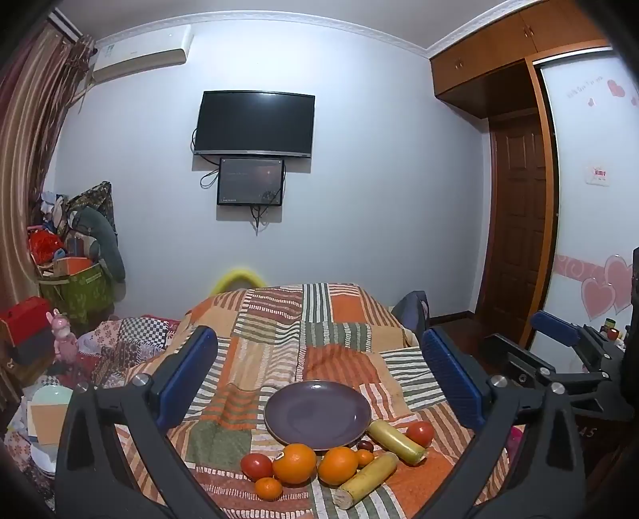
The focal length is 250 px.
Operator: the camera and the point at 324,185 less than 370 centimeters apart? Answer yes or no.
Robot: yes
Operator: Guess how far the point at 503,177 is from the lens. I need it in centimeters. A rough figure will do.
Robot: 168 centimeters
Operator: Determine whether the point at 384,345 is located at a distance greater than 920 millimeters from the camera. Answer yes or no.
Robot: no
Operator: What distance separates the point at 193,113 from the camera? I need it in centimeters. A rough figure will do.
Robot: 122 centimeters
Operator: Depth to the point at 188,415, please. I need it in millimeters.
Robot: 340 millimeters
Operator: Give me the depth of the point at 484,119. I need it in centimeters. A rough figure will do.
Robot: 173 centimeters
